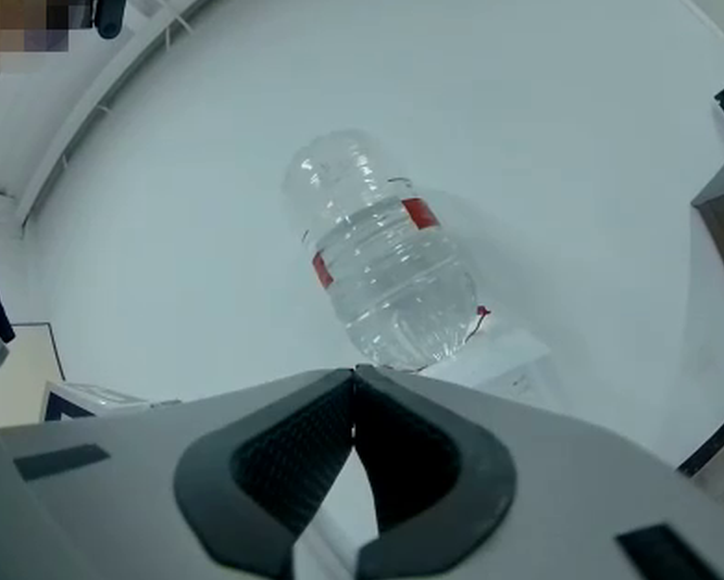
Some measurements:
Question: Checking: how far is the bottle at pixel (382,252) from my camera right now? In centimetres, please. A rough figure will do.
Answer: 43 centimetres.

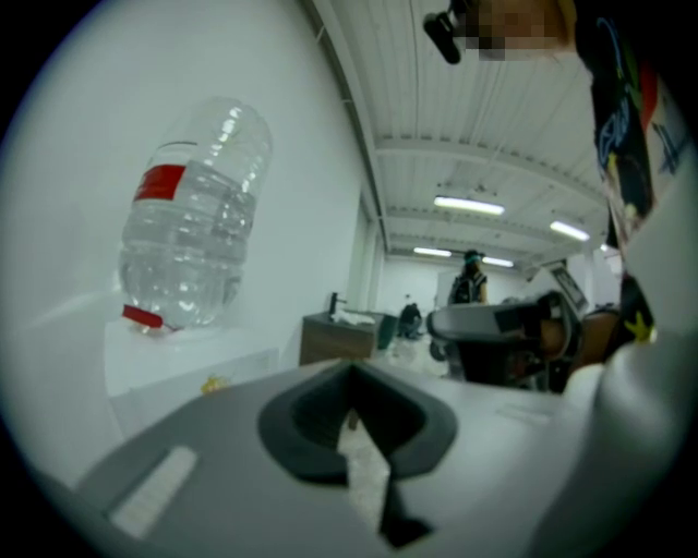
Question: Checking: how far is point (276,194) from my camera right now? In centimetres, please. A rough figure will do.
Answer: 71 centimetres.

